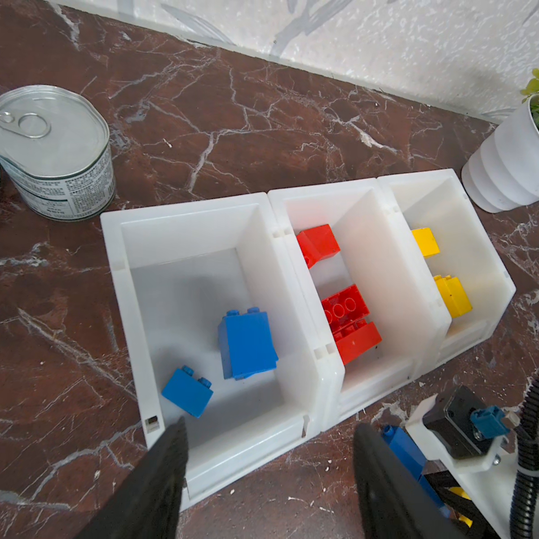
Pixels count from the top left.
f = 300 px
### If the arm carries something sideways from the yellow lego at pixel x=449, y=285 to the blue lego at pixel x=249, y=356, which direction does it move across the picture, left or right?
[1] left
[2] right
[1]

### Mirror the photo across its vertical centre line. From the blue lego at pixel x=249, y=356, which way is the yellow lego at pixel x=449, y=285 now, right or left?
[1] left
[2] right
[1]

